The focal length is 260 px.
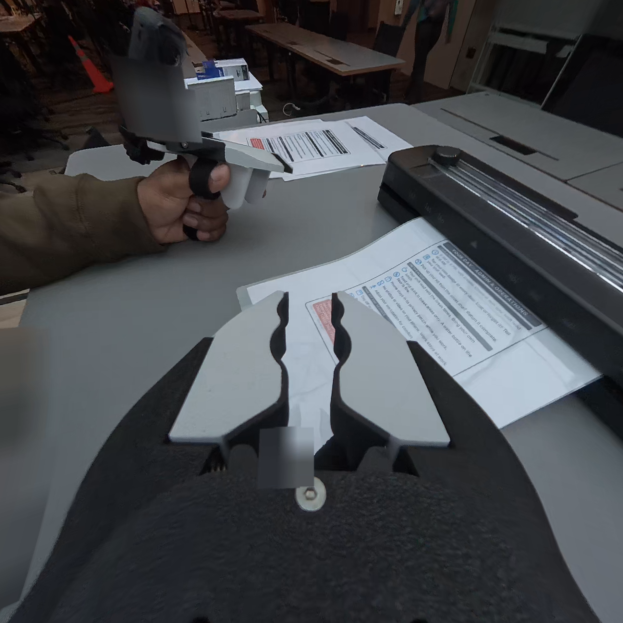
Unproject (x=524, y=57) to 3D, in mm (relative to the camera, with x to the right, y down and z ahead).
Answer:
(2773, -3306, 3408)

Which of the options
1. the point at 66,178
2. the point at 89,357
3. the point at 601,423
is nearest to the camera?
the point at 601,423

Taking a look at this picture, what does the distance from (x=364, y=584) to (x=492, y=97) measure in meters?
2.94

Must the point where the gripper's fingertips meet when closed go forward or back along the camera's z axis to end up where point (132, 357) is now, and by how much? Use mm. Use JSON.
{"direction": "forward", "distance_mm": 94}

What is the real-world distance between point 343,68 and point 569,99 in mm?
1911

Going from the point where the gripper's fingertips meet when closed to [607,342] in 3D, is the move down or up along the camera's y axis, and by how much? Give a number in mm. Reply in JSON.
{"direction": "down", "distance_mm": 30}

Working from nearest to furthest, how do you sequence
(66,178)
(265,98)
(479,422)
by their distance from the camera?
(479,422) < (66,178) < (265,98)

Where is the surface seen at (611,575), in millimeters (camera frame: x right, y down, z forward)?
(174, 153, 152)

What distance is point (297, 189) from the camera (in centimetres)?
41.7

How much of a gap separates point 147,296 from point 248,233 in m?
0.14

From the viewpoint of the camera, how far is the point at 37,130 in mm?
3276

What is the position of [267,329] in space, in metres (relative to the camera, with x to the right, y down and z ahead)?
(-0.017, 0.007, 0.099)

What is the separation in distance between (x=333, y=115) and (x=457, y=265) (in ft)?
1.84

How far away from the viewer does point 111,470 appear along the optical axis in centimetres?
5.6

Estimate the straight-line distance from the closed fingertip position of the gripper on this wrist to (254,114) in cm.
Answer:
132.3

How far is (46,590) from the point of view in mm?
41

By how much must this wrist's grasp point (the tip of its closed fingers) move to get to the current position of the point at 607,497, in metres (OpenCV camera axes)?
(0.198, 0.132, 0.030)

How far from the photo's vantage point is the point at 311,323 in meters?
0.26

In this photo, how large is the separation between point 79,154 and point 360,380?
694 mm

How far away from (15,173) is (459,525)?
14.780ft

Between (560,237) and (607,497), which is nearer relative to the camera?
(607,497)

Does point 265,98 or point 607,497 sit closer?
point 607,497

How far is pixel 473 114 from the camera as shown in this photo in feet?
5.85

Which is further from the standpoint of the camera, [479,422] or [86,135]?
[86,135]

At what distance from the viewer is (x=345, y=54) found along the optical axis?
9.644 ft

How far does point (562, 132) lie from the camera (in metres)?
1.58

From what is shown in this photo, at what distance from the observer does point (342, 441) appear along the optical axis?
3.04 inches
